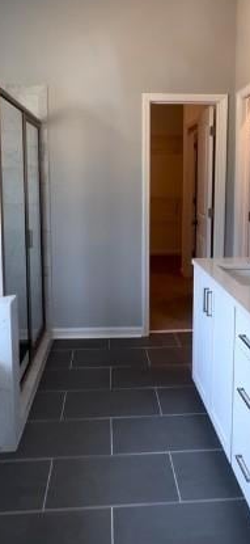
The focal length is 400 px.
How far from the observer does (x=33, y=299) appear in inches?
122

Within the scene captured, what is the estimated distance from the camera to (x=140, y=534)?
170 cm

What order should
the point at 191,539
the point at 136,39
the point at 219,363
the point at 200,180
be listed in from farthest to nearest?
the point at 200,180 → the point at 136,39 → the point at 219,363 → the point at 191,539

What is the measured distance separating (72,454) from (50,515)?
0.36m

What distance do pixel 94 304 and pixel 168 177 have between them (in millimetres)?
4200

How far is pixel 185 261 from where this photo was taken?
5453mm

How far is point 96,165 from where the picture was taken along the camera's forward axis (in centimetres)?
319

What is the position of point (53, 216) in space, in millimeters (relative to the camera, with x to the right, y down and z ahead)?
(-593, -464, 3279)

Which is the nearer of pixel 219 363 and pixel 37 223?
pixel 219 363

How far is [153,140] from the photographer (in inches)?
268

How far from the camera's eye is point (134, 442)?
2.22 metres

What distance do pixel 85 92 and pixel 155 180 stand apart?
4.12 m

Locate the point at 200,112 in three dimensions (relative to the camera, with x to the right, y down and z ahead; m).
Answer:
(0.79, -1.67, 3.97)

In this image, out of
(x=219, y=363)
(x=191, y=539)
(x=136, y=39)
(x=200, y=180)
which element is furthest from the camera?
(x=200, y=180)

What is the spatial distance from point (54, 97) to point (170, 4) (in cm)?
119

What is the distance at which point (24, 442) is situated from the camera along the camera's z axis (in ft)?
7.33

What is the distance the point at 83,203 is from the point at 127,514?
216 cm

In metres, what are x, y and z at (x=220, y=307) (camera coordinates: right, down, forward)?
(0.47, 0.16, 2.00)

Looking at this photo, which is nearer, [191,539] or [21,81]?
[191,539]

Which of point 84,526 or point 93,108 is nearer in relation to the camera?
point 84,526

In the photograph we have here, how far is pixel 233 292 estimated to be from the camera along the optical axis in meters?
1.81

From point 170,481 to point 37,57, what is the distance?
9.63ft

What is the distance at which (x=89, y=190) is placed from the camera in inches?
128
